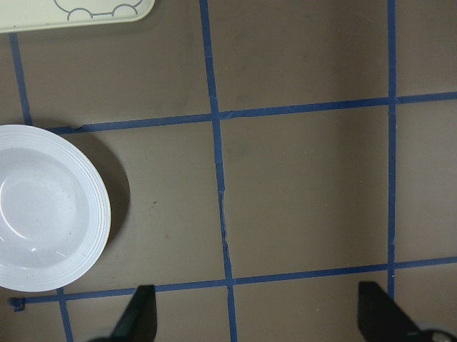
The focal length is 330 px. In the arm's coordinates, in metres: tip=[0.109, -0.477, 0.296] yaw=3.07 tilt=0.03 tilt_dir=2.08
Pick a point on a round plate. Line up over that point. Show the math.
Round plate: pixel (56, 214)
Going straight down, the gripper lands at: (235, 187)
Gap right in the picture ≈ -0.247 m
Gap up in the picture ≈ -0.032 m
Picture right, in the arm's axes = (cos(yaw), sin(yaw)) = (cos(3.07), sin(3.07)) = (-0.997, 0.072)
Picture up, in the arm's axes = (-sin(yaw), cos(yaw)) = (-0.072, -0.997)
Move = gap right · picture right + gap up · picture up = -0.247 · (-0.997, 0.072) + (-0.032) · (-0.072, -0.997) = (0.249, 0.014) m
Goal = tip + move = (0.109, -0.477) + (0.249, 0.014) = (0.358, -0.463) m
Distance to move = √(0.249² + 0.014²) = 0.249 m
Lined up before moving (within 0.02 m)? 0.249 ≥ 0.02, so no
